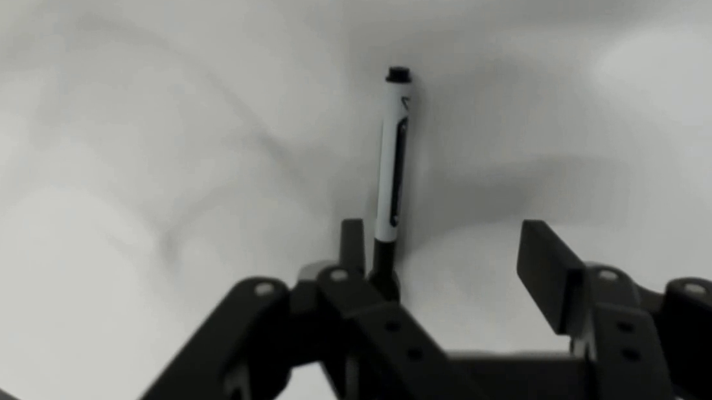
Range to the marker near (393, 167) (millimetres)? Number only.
190
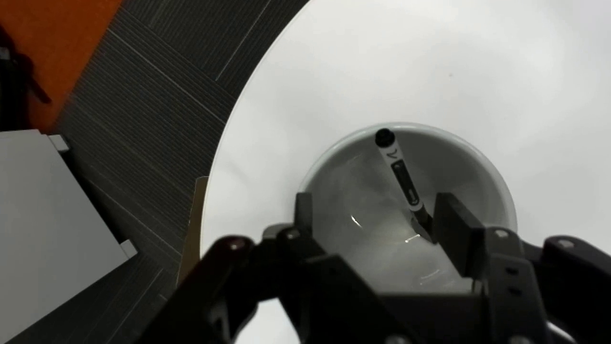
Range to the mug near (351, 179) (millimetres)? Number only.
246
